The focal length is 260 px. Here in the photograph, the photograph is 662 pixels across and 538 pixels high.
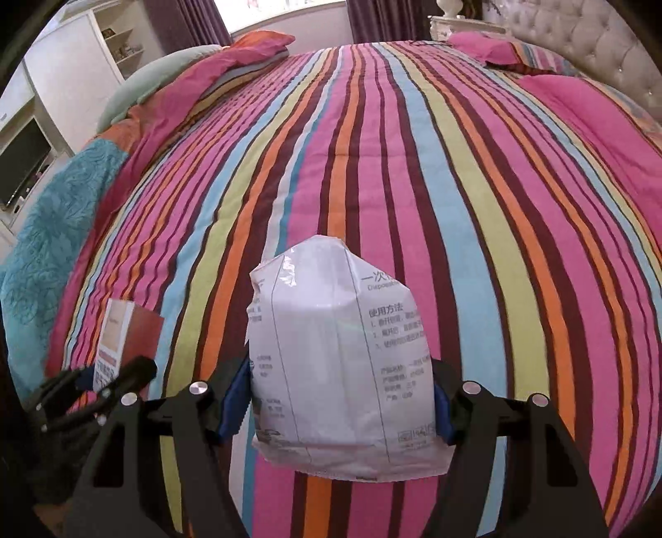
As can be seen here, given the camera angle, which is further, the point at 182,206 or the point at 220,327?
the point at 182,206

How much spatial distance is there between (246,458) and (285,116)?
1.594 feet

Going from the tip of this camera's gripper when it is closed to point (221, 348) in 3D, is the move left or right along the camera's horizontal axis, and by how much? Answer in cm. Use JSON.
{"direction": "left", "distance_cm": 9.3}

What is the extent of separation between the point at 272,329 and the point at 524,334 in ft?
0.550

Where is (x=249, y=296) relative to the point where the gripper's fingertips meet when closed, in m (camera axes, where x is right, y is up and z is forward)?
(-0.074, 0.015, 0.076)

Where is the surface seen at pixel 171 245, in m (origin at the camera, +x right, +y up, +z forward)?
(-0.207, 0.033, 0.271)

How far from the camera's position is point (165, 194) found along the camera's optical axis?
351 millimetres

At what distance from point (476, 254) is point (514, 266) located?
36 millimetres

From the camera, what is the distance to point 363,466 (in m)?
0.075

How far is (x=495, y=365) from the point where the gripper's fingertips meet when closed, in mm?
109

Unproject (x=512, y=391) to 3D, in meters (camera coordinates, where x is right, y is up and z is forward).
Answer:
(0.117, -0.079, 0.124)

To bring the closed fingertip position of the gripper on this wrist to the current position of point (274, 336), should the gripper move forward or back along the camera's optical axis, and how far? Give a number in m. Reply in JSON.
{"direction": "back", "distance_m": 0.040}

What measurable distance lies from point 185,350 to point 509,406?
234 mm

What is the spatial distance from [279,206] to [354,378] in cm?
21.4

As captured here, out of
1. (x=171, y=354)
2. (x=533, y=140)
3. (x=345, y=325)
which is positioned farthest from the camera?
(x=533, y=140)

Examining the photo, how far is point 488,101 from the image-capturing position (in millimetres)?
325

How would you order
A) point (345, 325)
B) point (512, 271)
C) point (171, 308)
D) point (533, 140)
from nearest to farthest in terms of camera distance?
point (345, 325), point (512, 271), point (171, 308), point (533, 140)

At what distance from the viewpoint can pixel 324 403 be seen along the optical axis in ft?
0.267

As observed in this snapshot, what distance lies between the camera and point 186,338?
0.648 feet

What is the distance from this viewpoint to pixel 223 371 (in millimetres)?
87

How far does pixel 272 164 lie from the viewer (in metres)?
0.304

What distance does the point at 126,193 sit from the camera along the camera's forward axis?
0.413 m

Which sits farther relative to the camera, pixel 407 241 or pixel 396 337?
pixel 407 241

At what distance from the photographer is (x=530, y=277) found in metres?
0.160

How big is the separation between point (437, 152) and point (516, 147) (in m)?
0.127

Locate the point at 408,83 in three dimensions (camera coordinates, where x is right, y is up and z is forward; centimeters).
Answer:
(15.0, 38.5, 40.0)

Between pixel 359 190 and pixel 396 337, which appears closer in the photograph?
pixel 396 337
